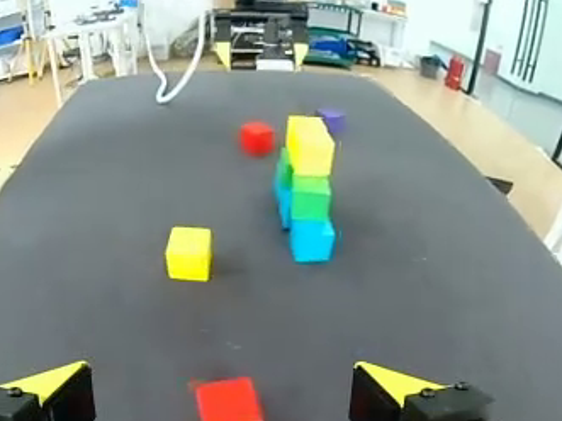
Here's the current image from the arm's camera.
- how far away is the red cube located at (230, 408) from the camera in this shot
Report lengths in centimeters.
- About 17.7 cm from the camera.
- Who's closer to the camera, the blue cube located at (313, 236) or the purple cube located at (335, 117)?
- I'd say the blue cube.
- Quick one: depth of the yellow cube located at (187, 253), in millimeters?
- Approximately 267 mm.
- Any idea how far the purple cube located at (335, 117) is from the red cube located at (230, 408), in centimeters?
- The distance is about 43.4 cm.
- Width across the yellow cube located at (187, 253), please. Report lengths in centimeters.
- Somewhere near 3.5 cm.
